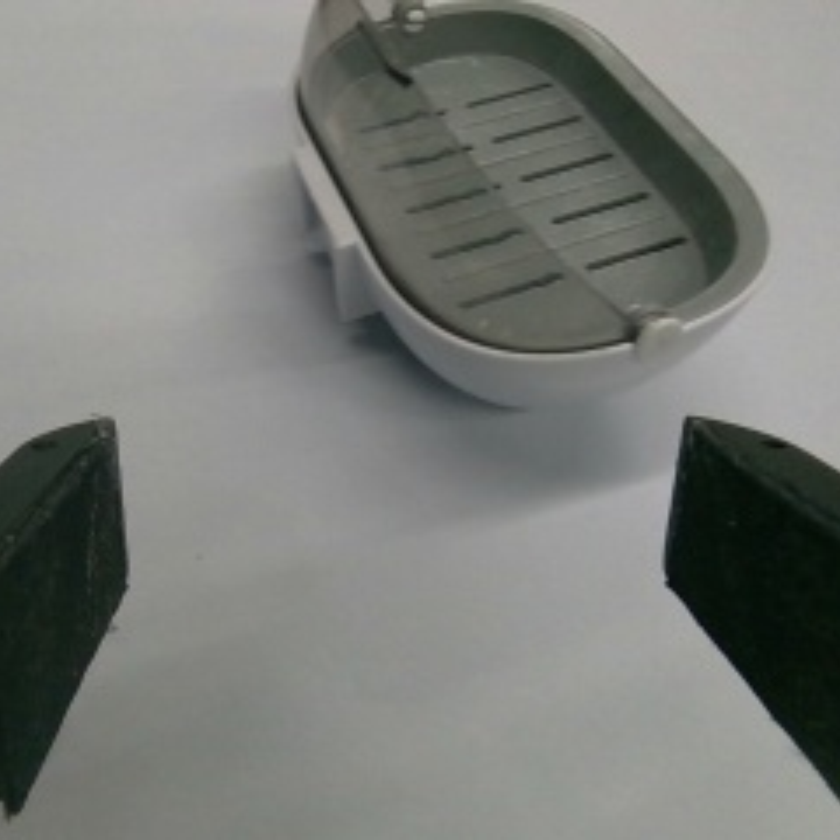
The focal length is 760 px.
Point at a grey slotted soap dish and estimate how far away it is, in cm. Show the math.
Location: (537, 218)
Edge pixels: (313, 203), (757, 203)
Apparent span = 757 - 313 = 444 px
Actual span ≈ 9.8 cm
Depth = focal length * actual span / apparent span = 760 * 9.8 / 444 = 16.8 cm
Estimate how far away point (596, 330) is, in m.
0.15
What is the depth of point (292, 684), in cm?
14.1
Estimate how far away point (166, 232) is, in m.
0.21
